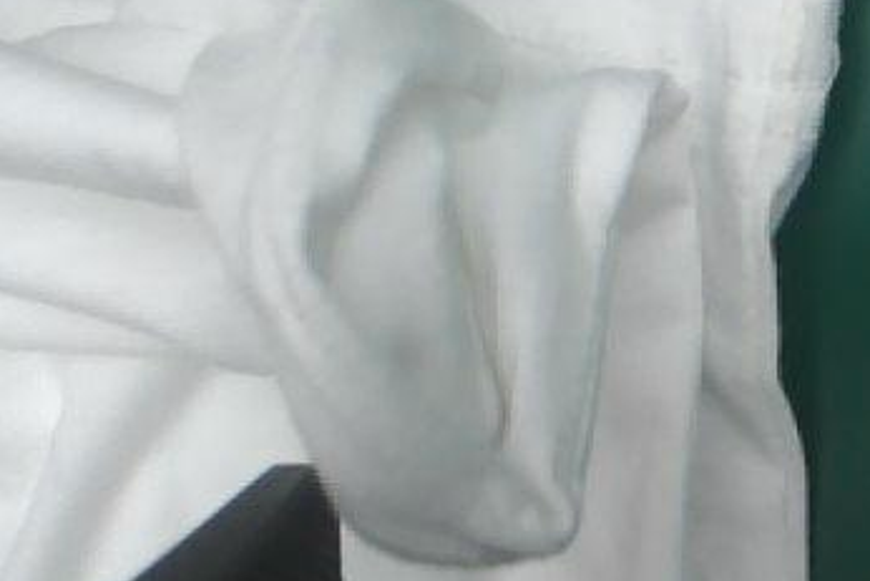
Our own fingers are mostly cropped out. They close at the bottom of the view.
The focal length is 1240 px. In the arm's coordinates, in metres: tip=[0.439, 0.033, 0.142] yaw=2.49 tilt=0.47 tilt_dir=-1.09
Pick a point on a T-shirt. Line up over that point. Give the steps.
T-shirt: pixel (71, 189)
Spot straight below the gripper: (789, 411)
Offset right in the picture ≈ -0.092 m
Offset up in the picture ≈ 0.028 m
Picture right, in the arm's axes = (cos(yaw), sin(yaw)) = (cos(2.49), sin(2.49)) = (-0.795, 0.606)
Picture up, in the arm's axes = (-sin(yaw), cos(yaw)) = (-0.606, -0.795)
Move = offset right * picture right + offset up * picture up = -0.092 * (-0.795, 0.606) + 0.028 * (-0.606, -0.795) = (0.056, -0.078) m
New position = tip + move = (0.439, 0.033) + (0.056, -0.078) = (0.495, -0.045) m
Length of the move = sqrt(0.056^2 + (-0.078)^2) = 0.096 m
Lined up before the move (within 0.02 m)? 0.096 >= 0.02, so no
